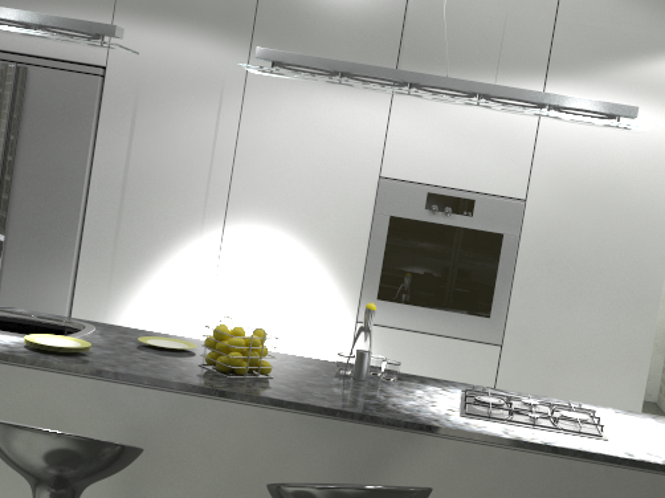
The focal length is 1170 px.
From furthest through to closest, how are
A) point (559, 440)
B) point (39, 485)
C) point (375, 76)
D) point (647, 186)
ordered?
1. point (647, 186)
2. point (375, 76)
3. point (559, 440)
4. point (39, 485)

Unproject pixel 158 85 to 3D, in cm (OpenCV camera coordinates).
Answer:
(-82, -78, 567)

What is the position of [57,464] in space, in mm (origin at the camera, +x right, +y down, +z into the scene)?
(-730, 574, 3191)

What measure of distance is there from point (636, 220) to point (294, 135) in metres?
1.66

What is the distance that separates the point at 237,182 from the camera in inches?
222

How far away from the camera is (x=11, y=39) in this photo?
5743mm

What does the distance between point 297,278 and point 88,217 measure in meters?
1.05

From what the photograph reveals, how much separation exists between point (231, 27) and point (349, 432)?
2.56 m

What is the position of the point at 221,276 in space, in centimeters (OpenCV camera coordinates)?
(-53, 13, 568)

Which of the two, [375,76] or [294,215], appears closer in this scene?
[375,76]

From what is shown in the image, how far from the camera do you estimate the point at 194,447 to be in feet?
12.4

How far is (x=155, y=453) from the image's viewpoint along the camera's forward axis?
379 centimetres

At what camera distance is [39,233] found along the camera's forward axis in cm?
573

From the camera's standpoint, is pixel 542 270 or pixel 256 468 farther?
pixel 542 270

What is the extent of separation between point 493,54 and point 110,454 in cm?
300

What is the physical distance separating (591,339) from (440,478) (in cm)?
202

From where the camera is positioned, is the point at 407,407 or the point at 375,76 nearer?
the point at 407,407

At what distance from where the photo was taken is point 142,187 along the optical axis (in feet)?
18.7

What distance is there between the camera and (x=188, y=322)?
5.71m

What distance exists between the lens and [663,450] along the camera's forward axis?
380 cm

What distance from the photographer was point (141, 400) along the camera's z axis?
379 cm

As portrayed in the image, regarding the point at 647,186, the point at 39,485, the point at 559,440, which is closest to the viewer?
the point at 39,485

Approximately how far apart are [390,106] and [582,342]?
4.72ft
